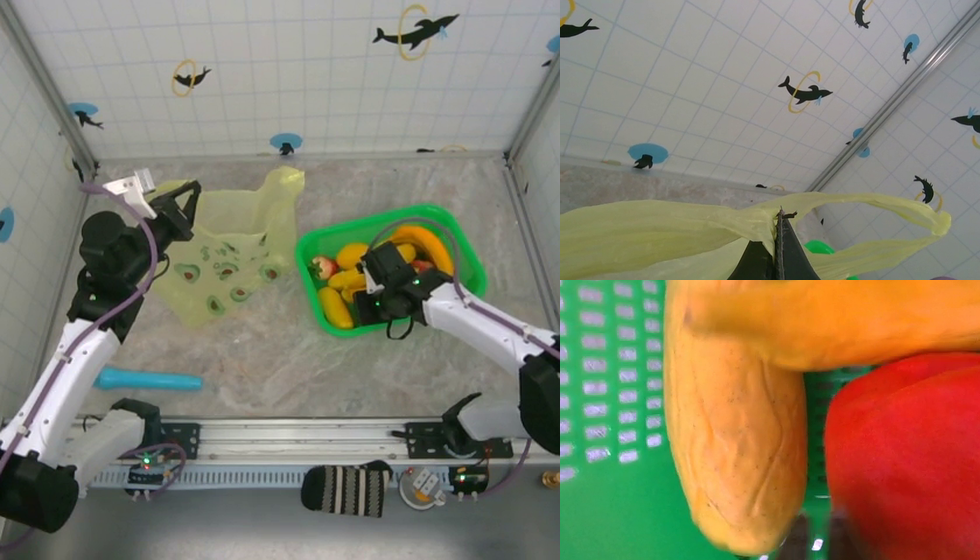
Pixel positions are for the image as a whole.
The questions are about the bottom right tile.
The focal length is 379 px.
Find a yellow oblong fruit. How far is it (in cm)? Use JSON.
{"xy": [734, 395], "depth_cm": 11.7}
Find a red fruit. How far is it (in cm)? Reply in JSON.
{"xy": [951, 472], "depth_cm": 9.6}
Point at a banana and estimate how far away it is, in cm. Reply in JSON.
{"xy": [903, 318], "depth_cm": 11.1}
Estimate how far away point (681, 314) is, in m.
0.125
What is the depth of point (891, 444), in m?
0.099
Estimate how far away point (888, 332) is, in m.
0.111
